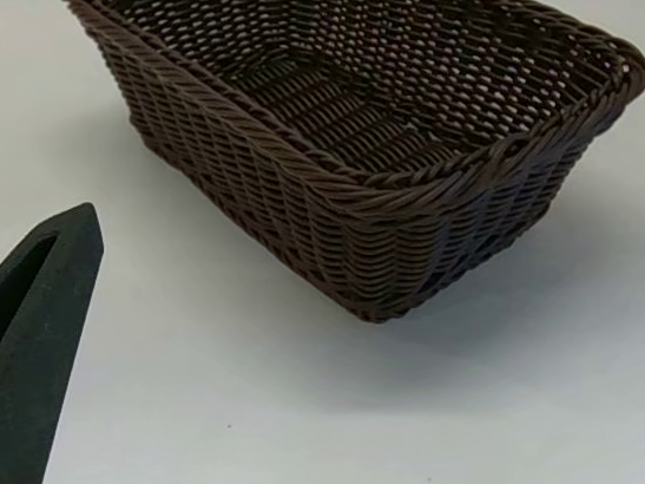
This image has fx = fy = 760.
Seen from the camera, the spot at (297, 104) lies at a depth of 53.4 cm.
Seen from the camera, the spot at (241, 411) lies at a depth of 33.6 cm.
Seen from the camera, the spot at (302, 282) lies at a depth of 40.2 cm.
